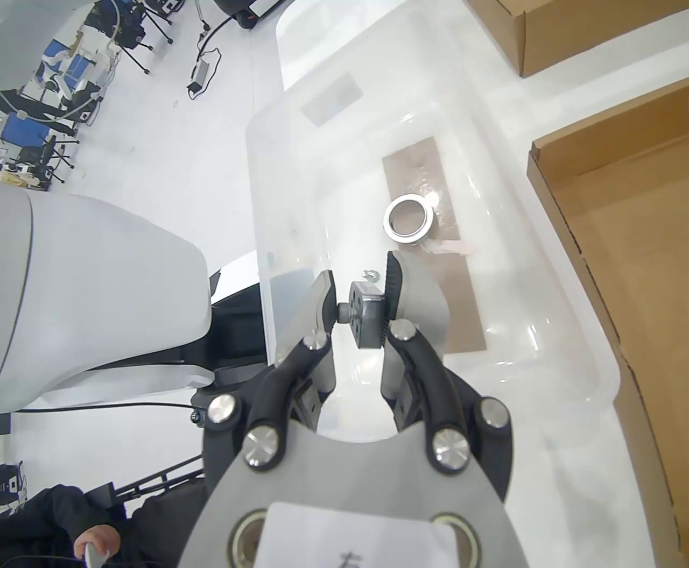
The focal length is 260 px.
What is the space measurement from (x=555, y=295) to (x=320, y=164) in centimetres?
27.8

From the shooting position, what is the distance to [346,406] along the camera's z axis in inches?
10.06

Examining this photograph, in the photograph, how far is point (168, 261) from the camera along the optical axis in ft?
0.996

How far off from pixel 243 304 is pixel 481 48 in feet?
2.567

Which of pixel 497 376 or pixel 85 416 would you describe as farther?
pixel 85 416

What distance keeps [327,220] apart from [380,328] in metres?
0.214

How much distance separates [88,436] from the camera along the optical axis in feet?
5.250

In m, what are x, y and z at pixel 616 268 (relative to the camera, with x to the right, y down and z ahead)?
(0.189, -0.002, 0.181)

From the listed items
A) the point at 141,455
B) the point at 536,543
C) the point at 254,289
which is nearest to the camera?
the point at 536,543

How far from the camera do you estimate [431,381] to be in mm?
72

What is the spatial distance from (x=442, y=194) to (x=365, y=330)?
0.627 ft

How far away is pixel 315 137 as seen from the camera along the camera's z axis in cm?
29.6

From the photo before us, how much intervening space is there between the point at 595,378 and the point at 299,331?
21.7 centimetres

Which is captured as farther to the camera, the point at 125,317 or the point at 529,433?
the point at 125,317

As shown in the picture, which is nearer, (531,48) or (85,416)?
(531,48)

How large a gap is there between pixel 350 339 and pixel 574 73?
0.320m

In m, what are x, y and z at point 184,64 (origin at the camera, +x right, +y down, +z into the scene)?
(-1.429, -1.733, 2.004)

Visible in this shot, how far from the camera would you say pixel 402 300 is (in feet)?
0.334

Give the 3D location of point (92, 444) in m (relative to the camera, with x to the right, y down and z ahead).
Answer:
(-1.816, 1.196, 1.562)

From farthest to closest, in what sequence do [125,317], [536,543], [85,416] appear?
[85,416], [125,317], [536,543]

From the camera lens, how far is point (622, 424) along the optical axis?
165 mm

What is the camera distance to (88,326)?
0.726ft

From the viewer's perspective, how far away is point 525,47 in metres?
0.207
